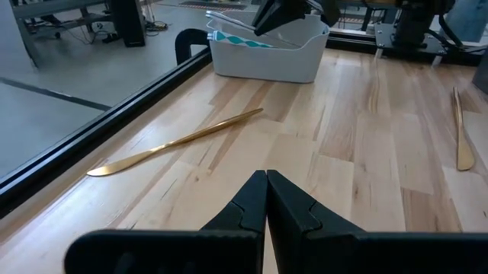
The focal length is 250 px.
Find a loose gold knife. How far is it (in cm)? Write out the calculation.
Location: (174, 142)
Opposite edges: (90, 176), (253, 115)
Apparent size = sqrt((253 - 90)**2 + (176 - 115)**2) = 174 px
Real size ~ 20.2 cm
Distance = focal length * real size / apparent size = 250 * 20.2 / 174 = 29.0 cm
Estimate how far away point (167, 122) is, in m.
0.325
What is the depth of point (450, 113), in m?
0.348
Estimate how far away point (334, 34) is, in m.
0.592
